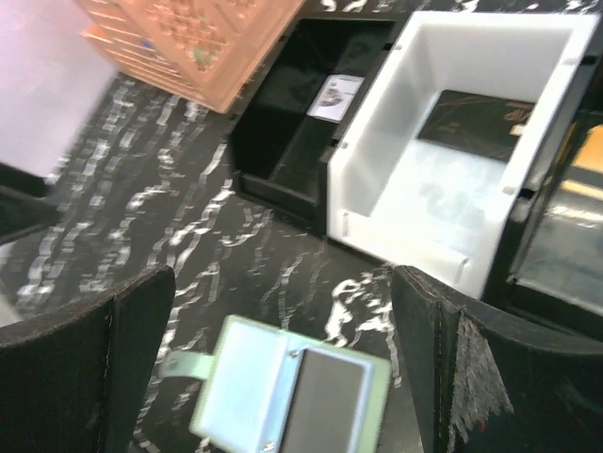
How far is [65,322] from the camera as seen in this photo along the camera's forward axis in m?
0.08

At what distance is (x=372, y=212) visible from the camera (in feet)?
1.05

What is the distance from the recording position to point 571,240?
9.83 inches

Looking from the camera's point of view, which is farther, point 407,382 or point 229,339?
point 229,339

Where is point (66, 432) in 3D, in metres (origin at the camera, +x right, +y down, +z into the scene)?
(-0.050, 0.043, 0.078)

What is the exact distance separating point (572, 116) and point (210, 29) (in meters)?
0.36

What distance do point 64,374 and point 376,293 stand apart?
0.25 meters

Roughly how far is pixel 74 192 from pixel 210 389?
41.6cm

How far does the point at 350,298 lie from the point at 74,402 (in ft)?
0.80

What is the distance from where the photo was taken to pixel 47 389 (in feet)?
0.23

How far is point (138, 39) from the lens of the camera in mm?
414

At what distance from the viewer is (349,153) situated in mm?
266

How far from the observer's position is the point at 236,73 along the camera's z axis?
1.503ft

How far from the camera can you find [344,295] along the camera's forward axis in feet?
1.01

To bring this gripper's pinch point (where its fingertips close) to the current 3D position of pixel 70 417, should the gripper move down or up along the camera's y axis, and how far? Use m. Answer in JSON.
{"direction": "down", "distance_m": 0.023}

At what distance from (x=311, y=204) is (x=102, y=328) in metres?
0.22

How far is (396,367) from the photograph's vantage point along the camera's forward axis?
271mm

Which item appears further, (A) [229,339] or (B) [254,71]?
(B) [254,71]

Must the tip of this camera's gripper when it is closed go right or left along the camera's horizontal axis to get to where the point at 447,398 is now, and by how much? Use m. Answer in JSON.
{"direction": "right", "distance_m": 0.046}

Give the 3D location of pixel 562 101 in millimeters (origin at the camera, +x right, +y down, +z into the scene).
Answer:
(151, -74, 212)

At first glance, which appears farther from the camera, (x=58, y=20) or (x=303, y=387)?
(x=58, y=20)

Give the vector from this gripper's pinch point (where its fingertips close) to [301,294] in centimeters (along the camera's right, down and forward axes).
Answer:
(0.8, 4.0, 17.8)

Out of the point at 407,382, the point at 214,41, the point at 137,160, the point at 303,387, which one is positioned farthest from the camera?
the point at 137,160

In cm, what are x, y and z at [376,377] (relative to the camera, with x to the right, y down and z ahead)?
(5.4, 10.7, 26.9)

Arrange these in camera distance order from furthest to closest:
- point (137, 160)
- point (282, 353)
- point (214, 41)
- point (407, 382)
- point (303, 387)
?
1. point (137, 160)
2. point (214, 41)
3. point (282, 353)
4. point (303, 387)
5. point (407, 382)

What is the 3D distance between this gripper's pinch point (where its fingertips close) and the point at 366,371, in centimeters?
16.1

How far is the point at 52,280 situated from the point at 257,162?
362mm
